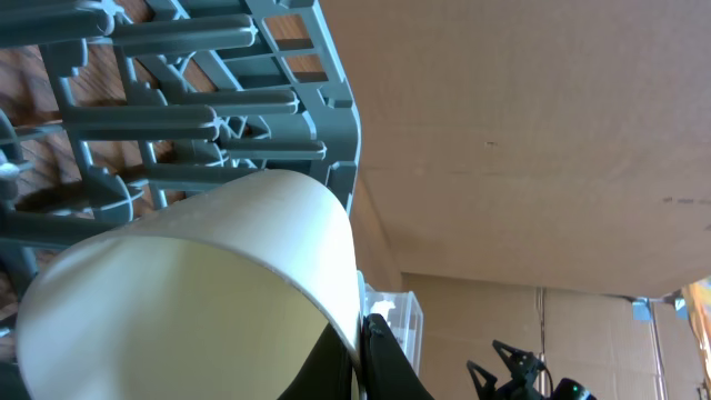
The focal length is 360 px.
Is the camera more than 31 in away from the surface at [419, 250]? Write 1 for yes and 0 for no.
1
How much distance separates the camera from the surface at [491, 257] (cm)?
100.2 cm
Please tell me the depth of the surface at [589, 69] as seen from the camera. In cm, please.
40.3 cm
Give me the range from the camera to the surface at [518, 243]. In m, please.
0.887 m
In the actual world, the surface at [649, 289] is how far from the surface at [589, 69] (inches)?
36.2 in
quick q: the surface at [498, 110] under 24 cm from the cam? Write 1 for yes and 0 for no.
0
